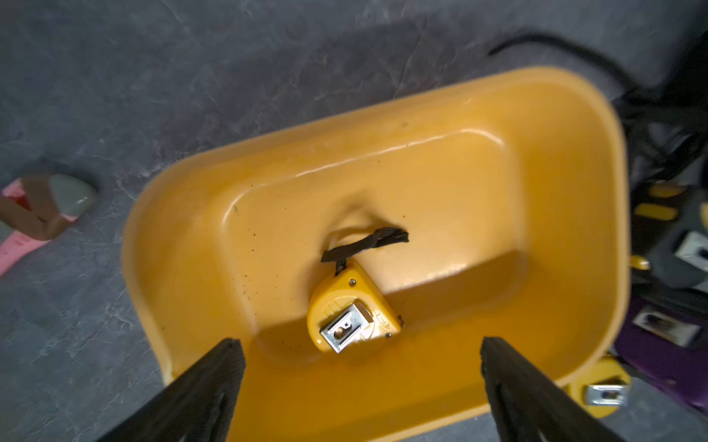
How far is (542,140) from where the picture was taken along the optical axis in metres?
0.159

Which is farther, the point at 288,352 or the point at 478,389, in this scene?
the point at 288,352

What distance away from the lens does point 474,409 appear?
0.139 metres

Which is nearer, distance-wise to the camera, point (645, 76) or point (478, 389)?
point (478, 389)

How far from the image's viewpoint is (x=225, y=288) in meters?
0.169

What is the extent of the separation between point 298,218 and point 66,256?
0.523ft

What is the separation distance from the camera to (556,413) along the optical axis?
0.199 feet

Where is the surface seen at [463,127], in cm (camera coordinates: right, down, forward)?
(7.7, -5.8, 17.5)

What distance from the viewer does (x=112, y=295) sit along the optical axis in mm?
176

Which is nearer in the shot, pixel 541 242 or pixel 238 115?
pixel 238 115

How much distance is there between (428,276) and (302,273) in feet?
0.316

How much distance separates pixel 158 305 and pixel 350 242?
113mm

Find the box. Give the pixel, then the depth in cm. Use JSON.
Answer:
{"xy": [555, 191], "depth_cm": 16.4}

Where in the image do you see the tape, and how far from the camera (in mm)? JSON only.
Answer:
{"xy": [351, 314], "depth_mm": 162}

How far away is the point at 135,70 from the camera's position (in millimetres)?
153

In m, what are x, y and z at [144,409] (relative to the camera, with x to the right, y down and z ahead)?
(-0.054, 0.047, 0.063)

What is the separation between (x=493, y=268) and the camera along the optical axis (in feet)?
0.640

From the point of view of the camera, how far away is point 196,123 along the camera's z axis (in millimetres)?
161
